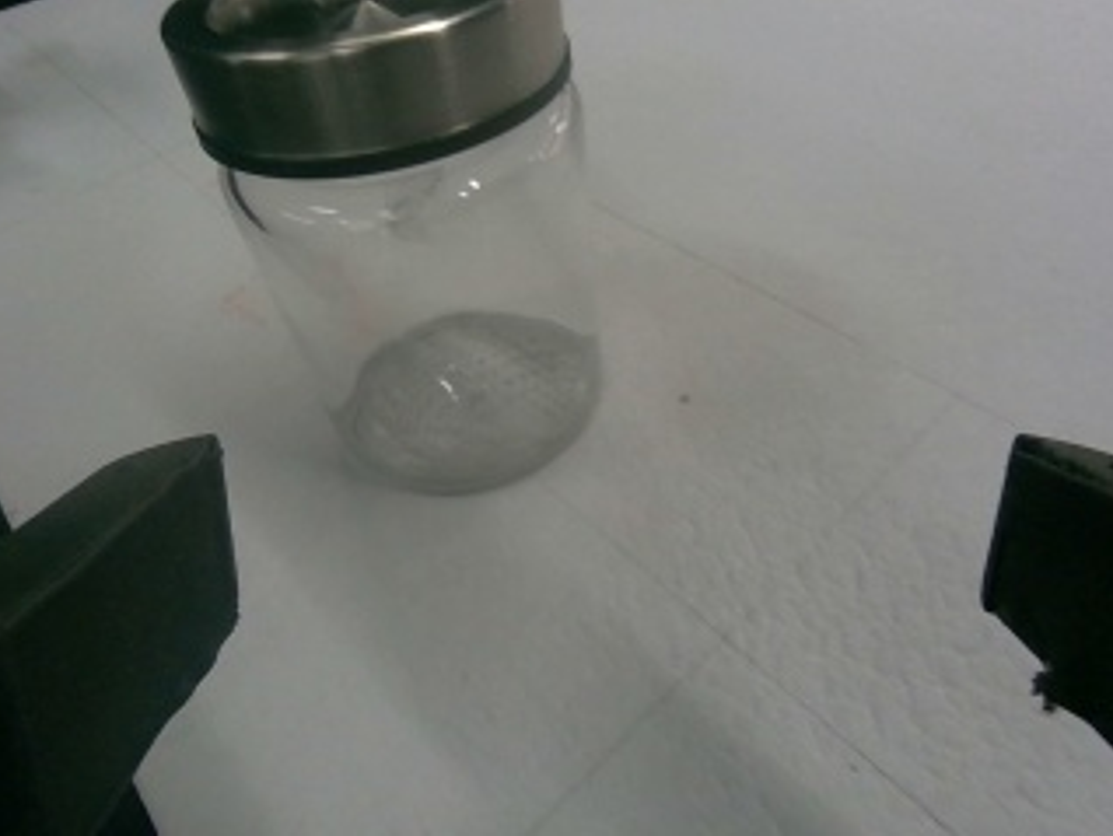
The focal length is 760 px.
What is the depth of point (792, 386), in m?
0.201
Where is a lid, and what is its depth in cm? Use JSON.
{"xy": [341, 85], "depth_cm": 11.5}
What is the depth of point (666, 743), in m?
0.148
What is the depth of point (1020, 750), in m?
0.140
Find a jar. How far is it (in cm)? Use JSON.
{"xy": [386, 110], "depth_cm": 11.8}
